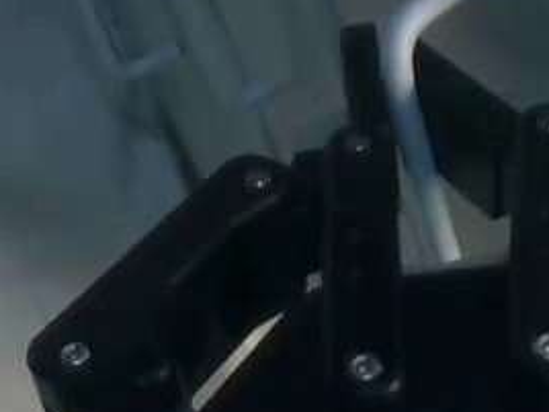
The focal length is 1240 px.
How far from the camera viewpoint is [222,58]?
0.440 m

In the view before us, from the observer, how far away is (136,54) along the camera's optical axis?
0.513 meters

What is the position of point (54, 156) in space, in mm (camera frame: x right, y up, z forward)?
(-92, 21, 518)

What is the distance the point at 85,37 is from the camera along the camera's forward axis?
20.19 inches

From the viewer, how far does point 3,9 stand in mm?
493

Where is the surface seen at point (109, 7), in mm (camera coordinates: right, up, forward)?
(-67, 80, 507)

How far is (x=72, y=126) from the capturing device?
0.519 meters

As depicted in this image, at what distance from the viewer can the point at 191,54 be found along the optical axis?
47.2 cm

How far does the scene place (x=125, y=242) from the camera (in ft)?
1.789

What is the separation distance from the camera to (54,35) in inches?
19.92

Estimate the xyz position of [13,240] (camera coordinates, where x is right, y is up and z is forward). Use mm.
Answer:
(-110, -15, 519)

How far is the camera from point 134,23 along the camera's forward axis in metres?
0.500
